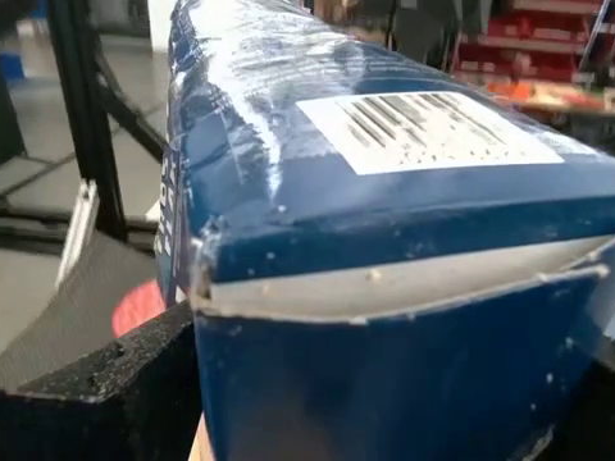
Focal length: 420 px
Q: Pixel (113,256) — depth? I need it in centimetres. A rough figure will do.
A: 55
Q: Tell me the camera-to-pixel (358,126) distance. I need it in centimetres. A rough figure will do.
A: 7
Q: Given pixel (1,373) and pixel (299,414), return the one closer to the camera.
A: pixel (299,414)
